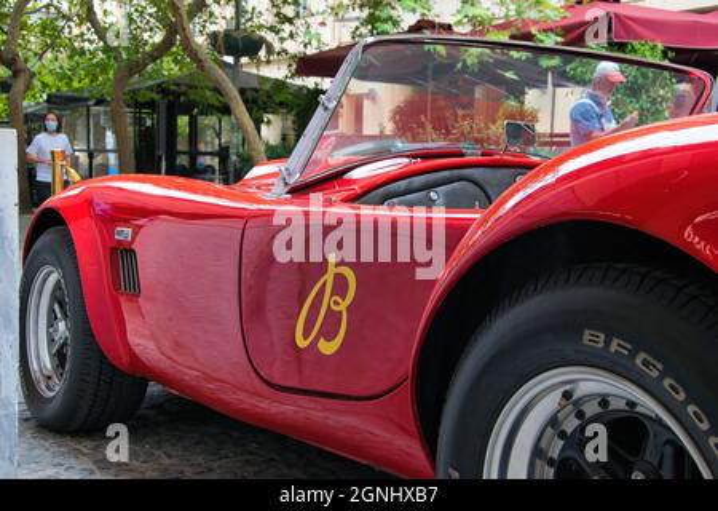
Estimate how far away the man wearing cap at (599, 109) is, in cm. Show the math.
Endpoints: (604, 61), (604, 135)
Physical size ≈ 24.7 cm
Size in the image = 135 - 61 = 74 px
Focal length ≈ 880 px
Distance from the camera = focal length · physical size / size in the image = 880 · 24.7 / 74 = 293.7 cm
